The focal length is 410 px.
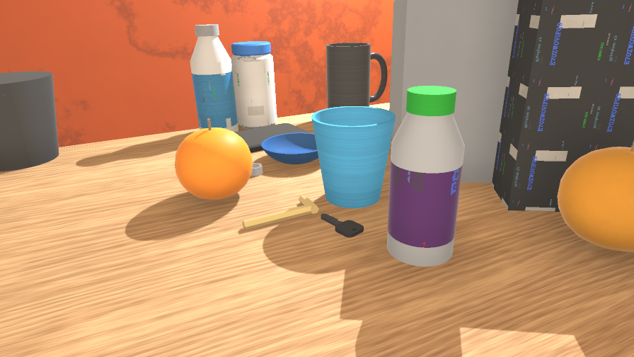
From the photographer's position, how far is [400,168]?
26.7 centimetres

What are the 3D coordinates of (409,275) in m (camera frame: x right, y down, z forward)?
(0.061, 0.064, 0.275)

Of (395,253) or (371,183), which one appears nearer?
(395,253)

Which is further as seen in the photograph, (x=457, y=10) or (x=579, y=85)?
(x=457, y=10)

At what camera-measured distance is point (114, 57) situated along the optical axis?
2.618 ft

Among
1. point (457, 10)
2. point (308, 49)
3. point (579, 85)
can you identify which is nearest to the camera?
point (579, 85)

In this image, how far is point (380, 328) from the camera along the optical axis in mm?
231

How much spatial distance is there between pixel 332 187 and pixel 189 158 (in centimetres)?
12.7

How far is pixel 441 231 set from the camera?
274mm

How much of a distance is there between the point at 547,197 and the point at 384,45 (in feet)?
2.516

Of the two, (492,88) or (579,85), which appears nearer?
(579,85)

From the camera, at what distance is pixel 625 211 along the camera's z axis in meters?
0.261

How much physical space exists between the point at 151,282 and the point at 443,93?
0.733 feet

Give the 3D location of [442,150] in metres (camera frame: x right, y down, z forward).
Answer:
(0.077, -0.017, 0.253)

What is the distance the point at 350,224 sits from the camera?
0.333 metres

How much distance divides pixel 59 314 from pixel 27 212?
0.175m

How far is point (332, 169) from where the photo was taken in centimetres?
35.5

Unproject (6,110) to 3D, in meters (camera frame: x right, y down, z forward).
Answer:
(-0.336, -0.073, 0.449)

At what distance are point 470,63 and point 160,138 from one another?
16.47 inches

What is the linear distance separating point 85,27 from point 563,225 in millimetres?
820

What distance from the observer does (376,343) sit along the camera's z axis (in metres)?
0.220

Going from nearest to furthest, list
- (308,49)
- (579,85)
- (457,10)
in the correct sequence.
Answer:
(579,85)
(457,10)
(308,49)

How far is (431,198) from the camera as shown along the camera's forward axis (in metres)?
0.263
